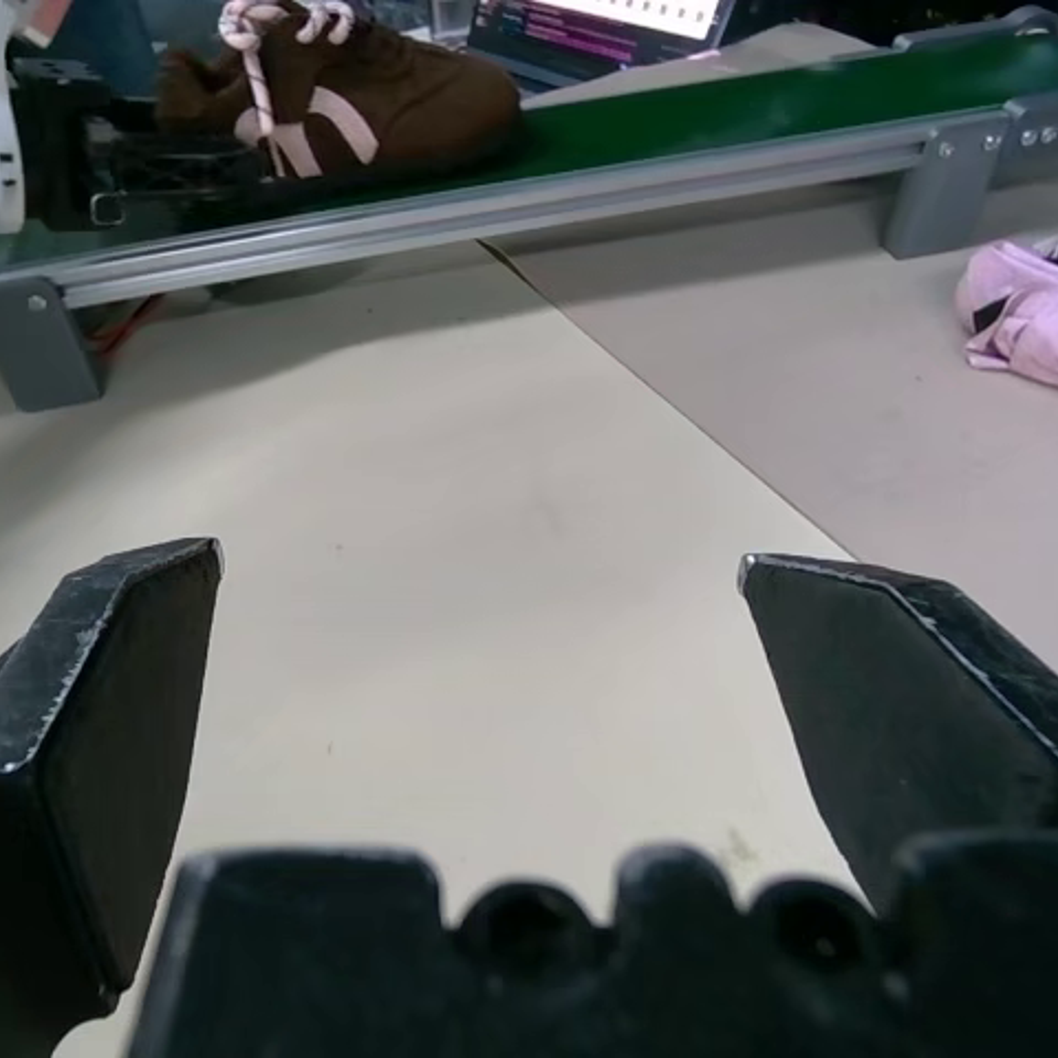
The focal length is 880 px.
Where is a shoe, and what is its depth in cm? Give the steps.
Pixel: (316, 87)
Edges: (159, 90), (516, 90)
Size in pixels = 516 - 159 = 357 px
Physical size ≈ 15.9 cm
Depth = focal length * physical size / size in pixels = 880 * 15.9 / 357 = 39.2 cm
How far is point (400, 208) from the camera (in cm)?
37.2
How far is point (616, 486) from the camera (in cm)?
36.5
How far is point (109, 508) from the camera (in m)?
0.390
